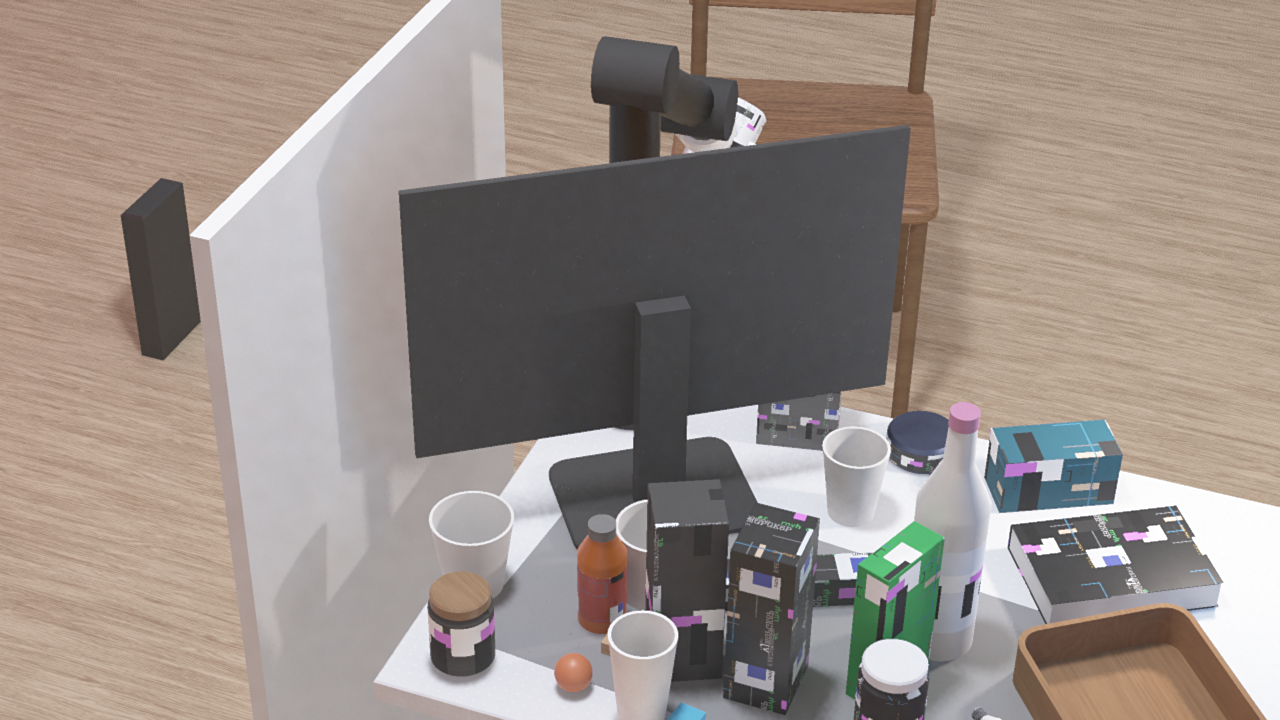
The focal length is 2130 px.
In this image, the depth of the book is roughly 2.32m.
The estimate for the length of the book is 0.20m.
The estimated depth of the jar near <461, 624> from the camera is 2.16m.
